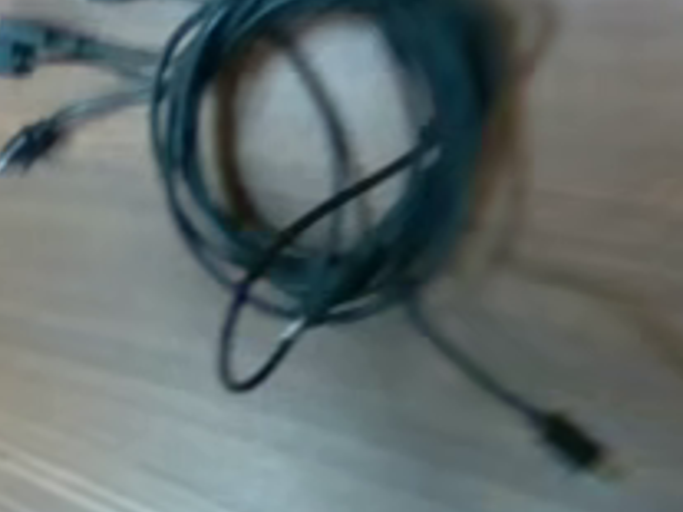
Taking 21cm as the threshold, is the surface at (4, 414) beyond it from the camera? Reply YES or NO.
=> YES
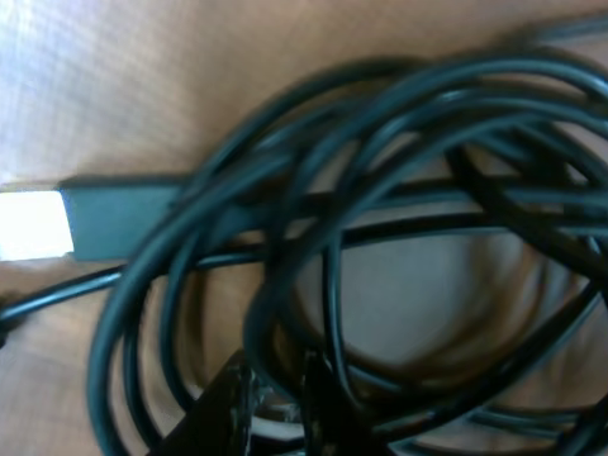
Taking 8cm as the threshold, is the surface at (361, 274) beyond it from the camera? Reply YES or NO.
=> YES
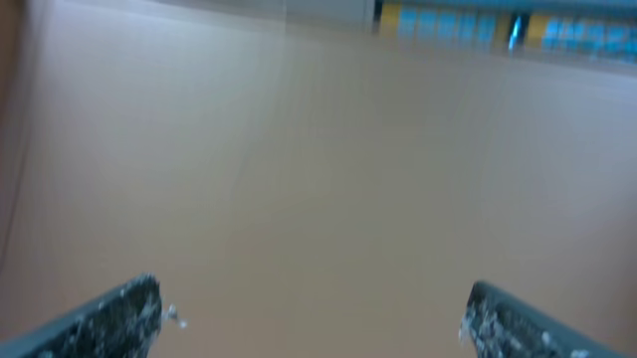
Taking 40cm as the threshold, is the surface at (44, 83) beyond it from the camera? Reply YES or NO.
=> YES
